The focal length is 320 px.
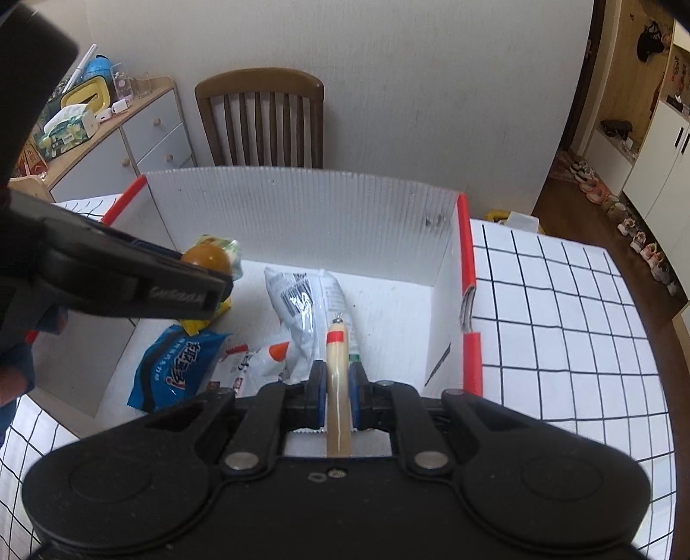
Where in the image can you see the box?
[302,206]

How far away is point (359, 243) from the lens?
268mm

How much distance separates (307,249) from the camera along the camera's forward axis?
0.285 metres

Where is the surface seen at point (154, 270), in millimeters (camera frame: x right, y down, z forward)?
(-57, -7, 88)

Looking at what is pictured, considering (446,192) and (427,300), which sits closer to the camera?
(446,192)

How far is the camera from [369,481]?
0.052 metres

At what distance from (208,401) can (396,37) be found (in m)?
0.951

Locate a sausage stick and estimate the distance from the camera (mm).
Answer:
(337, 379), 132 mm

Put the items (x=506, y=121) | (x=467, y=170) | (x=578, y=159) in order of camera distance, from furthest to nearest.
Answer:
1. (x=578, y=159)
2. (x=467, y=170)
3. (x=506, y=121)

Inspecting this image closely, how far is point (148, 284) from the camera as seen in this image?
0.087 metres

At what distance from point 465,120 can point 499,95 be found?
0.142m

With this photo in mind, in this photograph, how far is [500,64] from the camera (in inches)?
25.78

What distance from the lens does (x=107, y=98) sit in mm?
645

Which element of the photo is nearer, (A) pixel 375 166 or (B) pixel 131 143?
(B) pixel 131 143

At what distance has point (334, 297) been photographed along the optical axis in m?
0.229

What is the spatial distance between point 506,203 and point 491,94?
43.6 centimetres

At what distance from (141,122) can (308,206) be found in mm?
816

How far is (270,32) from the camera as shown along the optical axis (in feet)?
2.200

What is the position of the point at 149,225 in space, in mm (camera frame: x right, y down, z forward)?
(-182, -65, 266)
